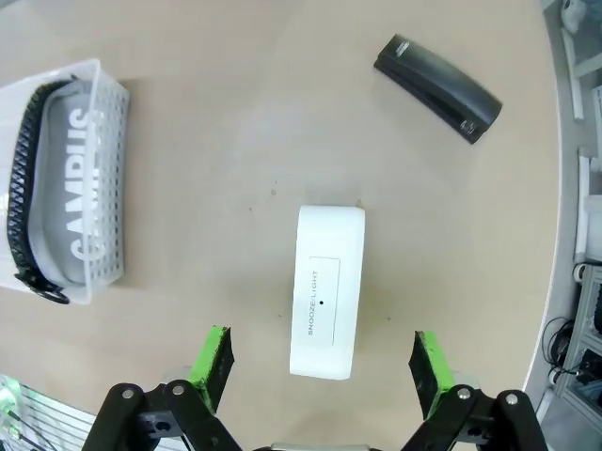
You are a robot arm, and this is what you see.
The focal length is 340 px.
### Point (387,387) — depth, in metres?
0.314 metres.

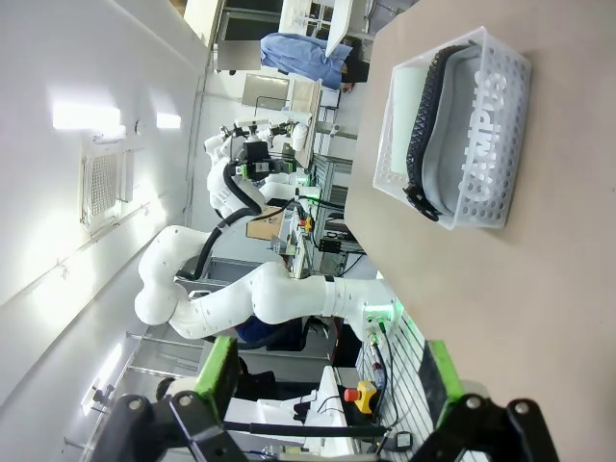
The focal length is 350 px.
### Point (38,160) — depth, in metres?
1.700 metres.

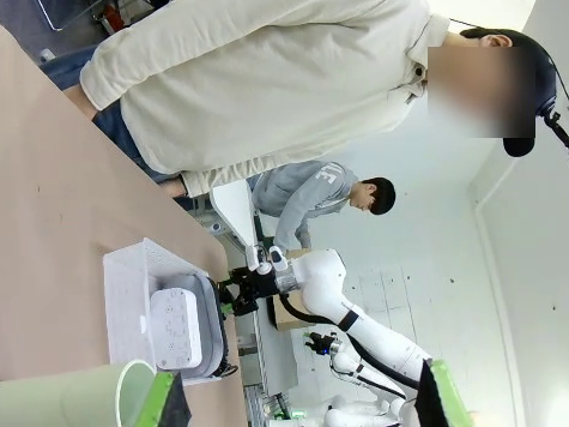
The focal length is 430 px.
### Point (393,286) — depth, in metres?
3.476 metres.

